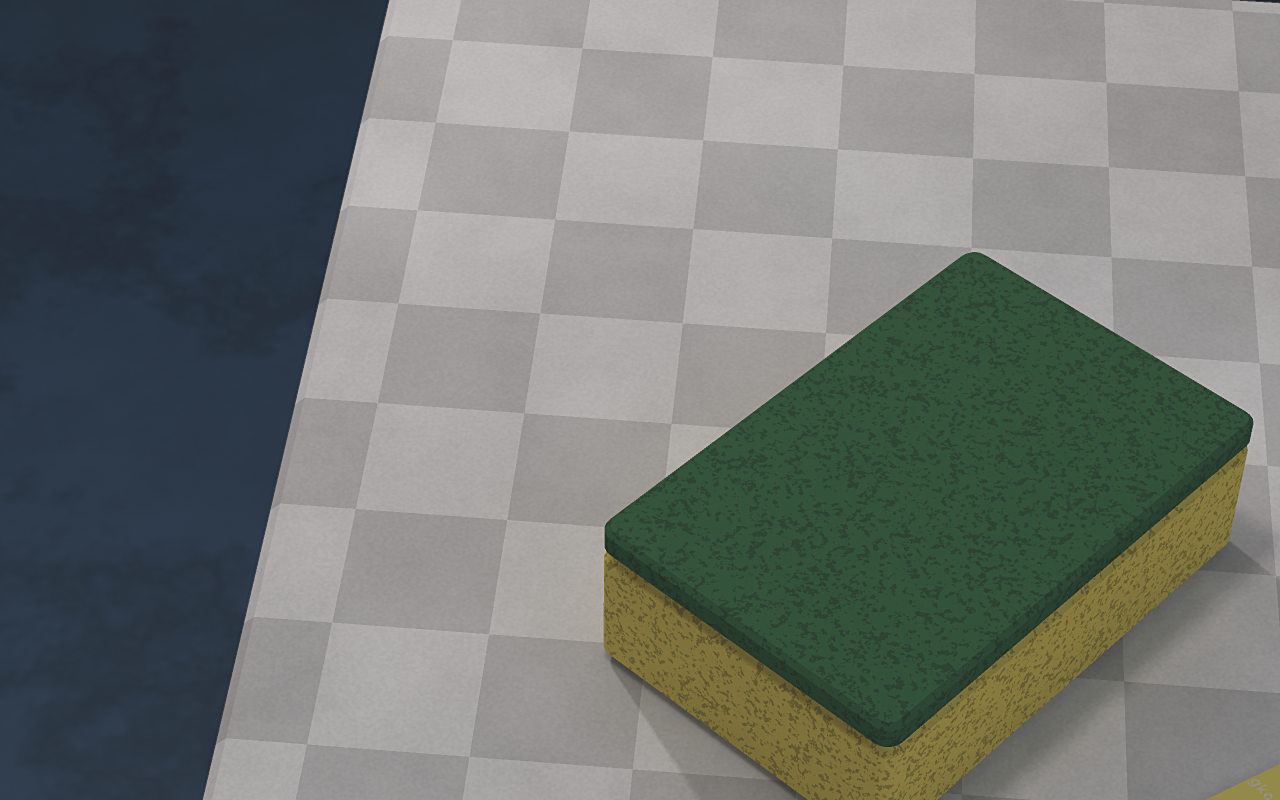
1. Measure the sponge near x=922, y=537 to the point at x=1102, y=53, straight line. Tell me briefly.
The distance is about 188 mm.
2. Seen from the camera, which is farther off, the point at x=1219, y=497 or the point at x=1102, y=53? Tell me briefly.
Looks like the point at x=1102, y=53.
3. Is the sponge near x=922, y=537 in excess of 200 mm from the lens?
yes
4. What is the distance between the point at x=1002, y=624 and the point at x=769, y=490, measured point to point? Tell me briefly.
Estimated: 49 mm.
